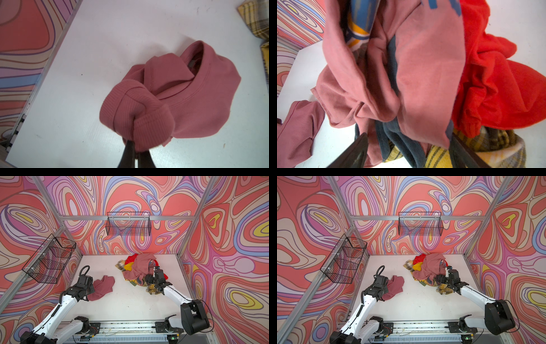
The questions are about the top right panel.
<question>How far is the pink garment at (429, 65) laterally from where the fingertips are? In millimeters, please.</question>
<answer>20 millimeters right</answer>
